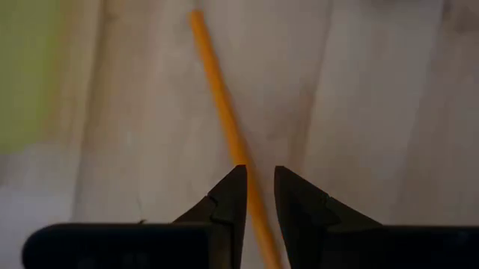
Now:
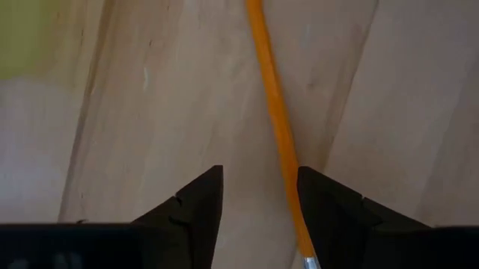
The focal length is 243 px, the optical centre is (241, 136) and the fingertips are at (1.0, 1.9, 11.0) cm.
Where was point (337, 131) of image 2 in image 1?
[302, 166]
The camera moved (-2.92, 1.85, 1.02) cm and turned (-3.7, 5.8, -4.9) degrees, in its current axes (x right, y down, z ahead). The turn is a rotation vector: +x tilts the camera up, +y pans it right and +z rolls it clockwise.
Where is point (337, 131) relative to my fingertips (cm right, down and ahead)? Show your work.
In image 1: (302, 166)
Lens distortion: small
With the camera's turn undone = (302, 166) rotated by (3.7, -5.8, 4.9) degrees = (274, 154)
Parallax in x = 274 - 337 = -63 px
Pixels from centre = 274 - 241 = 33 px
Depth = (focal length * move right - pixels from centre * move ahead) / parallax = (243 * (-2.92) - 33 * 1.02) / (-63) = (-709.56 - 33.66) / (-63) = -743.22 / (-63) = 11.8 cm
Right of the camera = (x - centre x) * depth / focal length = (337 - 241) * 11.8 / 243 = 4.7 cm
Down from the camera = (y - centre y) * depth / focal length = (131 - 136) * 11.8 / 243 = -0.2 cm
Offset = (right, down, depth) - fingertips = (4.7, -0.2, 11.8) - (1.0, 1.9, 11.0) = (3.7, -2.1, 0.8) cm
Between the fingers? no
